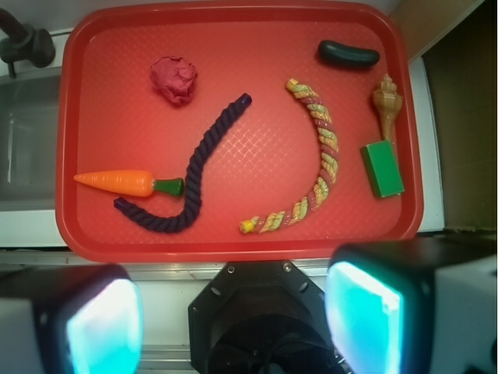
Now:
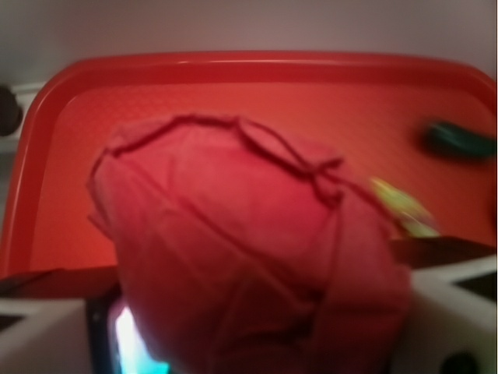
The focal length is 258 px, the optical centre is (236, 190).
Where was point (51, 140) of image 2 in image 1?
[82, 66]
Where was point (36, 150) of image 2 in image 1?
[74, 72]
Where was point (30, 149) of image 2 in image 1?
[71, 71]
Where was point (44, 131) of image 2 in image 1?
[78, 60]
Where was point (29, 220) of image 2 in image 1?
[76, 116]
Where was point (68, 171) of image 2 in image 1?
[98, 84]
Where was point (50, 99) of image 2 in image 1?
[79, 38]
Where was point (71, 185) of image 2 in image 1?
[101, 92]
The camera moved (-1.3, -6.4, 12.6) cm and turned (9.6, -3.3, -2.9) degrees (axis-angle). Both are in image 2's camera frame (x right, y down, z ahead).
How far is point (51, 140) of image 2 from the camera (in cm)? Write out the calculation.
In image 1: (82, 66)
Lens distortion: too large to triangulate
Depth by eye ≈ 18.8 cm
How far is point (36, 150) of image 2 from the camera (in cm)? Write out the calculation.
In image 1: (74, 72)
Lens distortion: too large to triangulate
Depth by eye ≈ 17.9 cm
